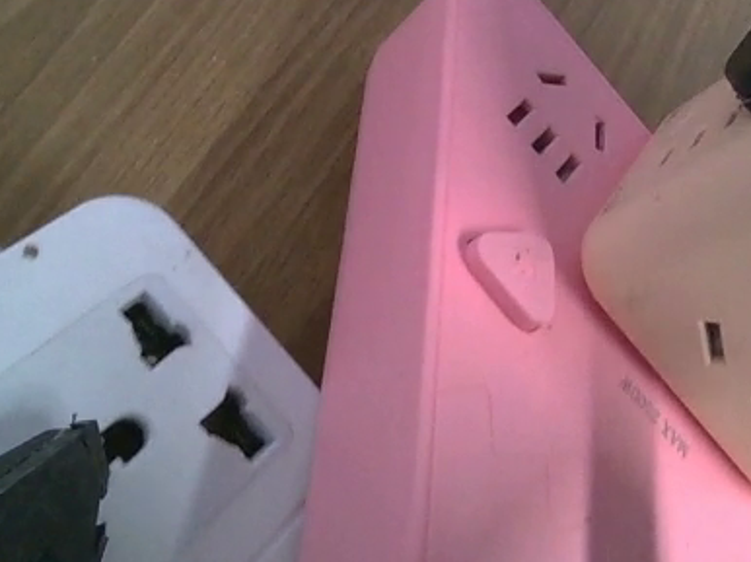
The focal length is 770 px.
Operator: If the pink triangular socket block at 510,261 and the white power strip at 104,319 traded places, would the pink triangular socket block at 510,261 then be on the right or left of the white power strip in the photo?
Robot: Left.
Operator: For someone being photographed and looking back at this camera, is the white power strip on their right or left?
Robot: Right.
